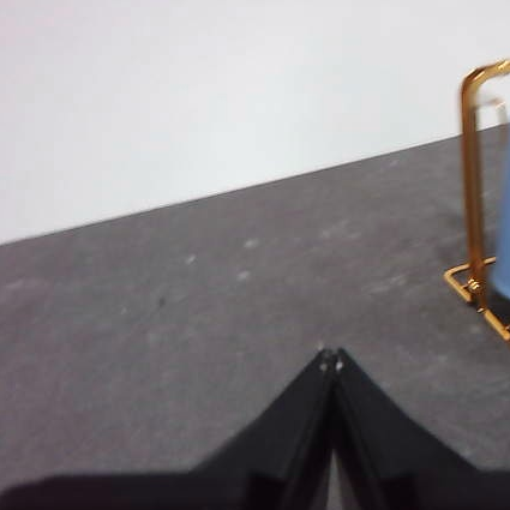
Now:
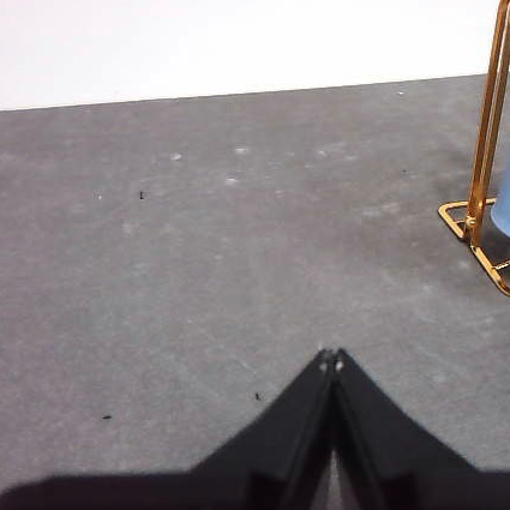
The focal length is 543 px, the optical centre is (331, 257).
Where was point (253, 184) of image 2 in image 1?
[265, 275]
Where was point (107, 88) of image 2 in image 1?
[121, 202]
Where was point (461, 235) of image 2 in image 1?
[469, 299]
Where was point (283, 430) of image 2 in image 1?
on the gripper
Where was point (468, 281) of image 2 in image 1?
[482, 345]
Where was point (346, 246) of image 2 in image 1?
[359, 326]
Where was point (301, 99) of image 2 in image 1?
[302, 183]
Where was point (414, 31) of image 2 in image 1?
[398, 106]
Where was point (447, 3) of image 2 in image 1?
[424, 75]
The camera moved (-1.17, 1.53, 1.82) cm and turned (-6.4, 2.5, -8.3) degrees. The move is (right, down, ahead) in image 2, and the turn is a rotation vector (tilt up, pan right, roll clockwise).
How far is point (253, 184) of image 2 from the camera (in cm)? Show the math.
Match in image 1: (265, 275)
Lens distortion: small
Corrected for the turn = (265, 275) rotated by (6.4, -2.5, 8.3) degrees = (243, 203)
Parallax in y = 203 - 184 = 19 px
Pixels from centre = 203 - 257 = -54 px
Depth = (focal length * move down - pixels from centre * move ahead) / parallax = (543 * 1.53 - (-54) * 1.82) / 19 = (830.79 - (-98.28)) / 19 = 929.07 / 19 = 48.9 cm
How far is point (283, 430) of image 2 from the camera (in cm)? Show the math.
Match in image 1: it moves with the camera, so can't triangulate
Depth by eye ~ 9.1 cm
